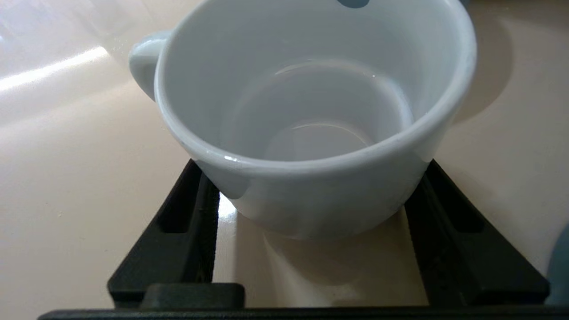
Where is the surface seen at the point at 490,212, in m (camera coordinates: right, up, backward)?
(0.082, -0.021, -0.116)

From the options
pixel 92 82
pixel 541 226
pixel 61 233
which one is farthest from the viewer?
pixel 92 82

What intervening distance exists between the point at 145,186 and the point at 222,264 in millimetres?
67

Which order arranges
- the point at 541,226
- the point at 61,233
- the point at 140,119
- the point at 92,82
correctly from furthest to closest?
the point at 92,82
the point at 140,119
the point at 61,233
the point at 541,226

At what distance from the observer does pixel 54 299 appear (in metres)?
0.14

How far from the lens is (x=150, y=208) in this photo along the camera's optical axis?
152 mm

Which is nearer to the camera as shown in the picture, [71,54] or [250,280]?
[250,280]

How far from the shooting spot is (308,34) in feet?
0.39

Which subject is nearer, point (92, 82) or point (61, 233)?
point (61, 233)

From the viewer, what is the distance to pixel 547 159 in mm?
121

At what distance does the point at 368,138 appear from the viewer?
12.5 cm

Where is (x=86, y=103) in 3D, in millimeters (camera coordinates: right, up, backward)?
(-148, 42, -211)

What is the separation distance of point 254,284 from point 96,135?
0.15m

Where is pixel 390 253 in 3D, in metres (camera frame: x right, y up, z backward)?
(0.042, -0.038, -0.116)

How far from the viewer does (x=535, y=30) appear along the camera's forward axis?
0.510ft

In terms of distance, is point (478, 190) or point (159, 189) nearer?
point (478, 190)

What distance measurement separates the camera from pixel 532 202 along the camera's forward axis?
11.4cm

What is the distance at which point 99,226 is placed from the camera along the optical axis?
0.15 metres

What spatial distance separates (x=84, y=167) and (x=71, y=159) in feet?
0.05

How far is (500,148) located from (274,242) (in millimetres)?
109

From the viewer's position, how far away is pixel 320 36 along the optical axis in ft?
0.39

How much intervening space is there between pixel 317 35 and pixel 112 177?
0.460 feet

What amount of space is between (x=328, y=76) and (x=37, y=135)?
213mm
